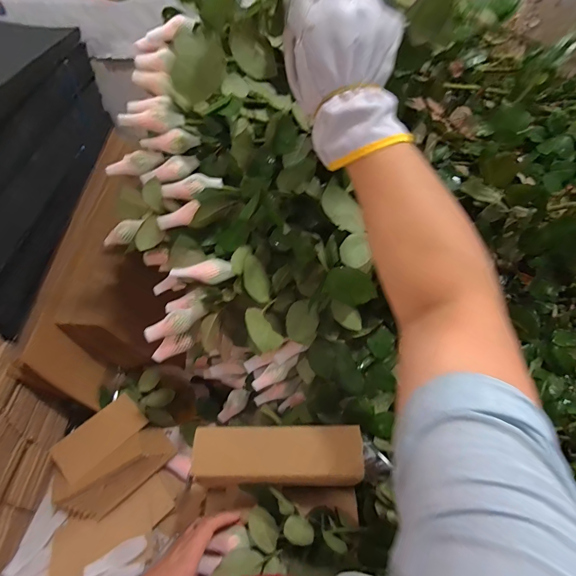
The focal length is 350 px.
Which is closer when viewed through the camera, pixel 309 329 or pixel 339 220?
pixel 339 220

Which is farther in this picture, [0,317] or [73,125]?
[73,125]

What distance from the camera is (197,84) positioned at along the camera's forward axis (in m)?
0.337

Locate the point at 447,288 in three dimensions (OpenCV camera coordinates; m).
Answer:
(0.117, 0.001, 0.258)

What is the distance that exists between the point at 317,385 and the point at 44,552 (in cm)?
46.9

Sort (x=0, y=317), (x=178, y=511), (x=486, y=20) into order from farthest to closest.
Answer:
1. (x=178, y=511)
2. (x=0, y=317)
3. (x=486, y=20)

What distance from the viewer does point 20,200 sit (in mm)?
548

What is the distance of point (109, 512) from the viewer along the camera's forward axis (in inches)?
21.19

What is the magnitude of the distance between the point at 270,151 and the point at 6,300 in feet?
1.423

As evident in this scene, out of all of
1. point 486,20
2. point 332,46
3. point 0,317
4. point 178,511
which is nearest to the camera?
point 332,46

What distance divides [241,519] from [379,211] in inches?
16.16

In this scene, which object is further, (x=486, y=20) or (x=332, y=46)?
(x=486, y=20)

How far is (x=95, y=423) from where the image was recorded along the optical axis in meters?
0.605

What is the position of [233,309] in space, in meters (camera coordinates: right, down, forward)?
(-0.074, 0.029, 0.479)

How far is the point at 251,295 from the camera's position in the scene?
1.457ft

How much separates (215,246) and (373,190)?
0.257 metres

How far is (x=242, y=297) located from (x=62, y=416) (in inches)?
16.34

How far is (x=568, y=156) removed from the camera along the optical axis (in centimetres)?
62.4

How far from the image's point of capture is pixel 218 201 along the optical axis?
468 millimetres

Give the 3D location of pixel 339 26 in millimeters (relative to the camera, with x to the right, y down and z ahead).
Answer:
(42, -213, 287)

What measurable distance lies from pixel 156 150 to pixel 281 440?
0.434m

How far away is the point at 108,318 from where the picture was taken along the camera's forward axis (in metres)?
0.586

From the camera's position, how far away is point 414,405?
0.744 ft
